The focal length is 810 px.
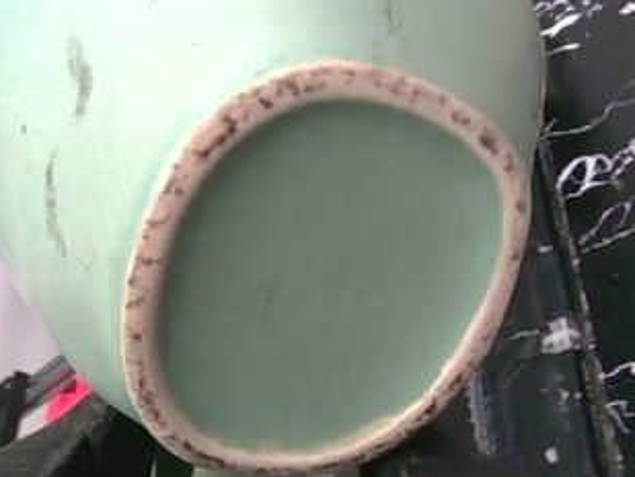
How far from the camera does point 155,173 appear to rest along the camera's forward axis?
0.074m

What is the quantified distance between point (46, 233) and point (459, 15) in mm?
46

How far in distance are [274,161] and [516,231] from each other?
0.089 ft

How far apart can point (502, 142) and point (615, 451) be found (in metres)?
0.375

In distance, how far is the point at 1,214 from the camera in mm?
88

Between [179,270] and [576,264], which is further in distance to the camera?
[576,264]

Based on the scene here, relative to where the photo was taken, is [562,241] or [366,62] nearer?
[366,62]

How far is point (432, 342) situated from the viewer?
88 mm

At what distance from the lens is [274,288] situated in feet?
0.268

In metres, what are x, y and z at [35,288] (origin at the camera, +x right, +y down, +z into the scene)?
(-0.031, 0.005, 0.087)

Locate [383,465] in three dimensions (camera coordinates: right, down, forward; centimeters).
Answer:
(0.8, 2.7, 9.4)

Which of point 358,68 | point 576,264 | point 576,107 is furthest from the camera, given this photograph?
point 576,107

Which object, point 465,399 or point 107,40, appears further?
point 465,399

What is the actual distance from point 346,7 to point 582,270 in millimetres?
427

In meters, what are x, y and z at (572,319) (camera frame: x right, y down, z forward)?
(0.145, 0.047, 0.463)

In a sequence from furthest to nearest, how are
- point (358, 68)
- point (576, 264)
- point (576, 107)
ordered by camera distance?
point (576, 107)
point (576, 264)
point (358, 68)

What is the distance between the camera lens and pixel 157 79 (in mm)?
74

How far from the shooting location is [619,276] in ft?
1.474

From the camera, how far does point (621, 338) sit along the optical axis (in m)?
0.432

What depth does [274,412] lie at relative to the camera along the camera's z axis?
8.7 centimetres

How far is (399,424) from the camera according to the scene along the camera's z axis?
90 millimetres

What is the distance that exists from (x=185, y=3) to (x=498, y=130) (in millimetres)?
32
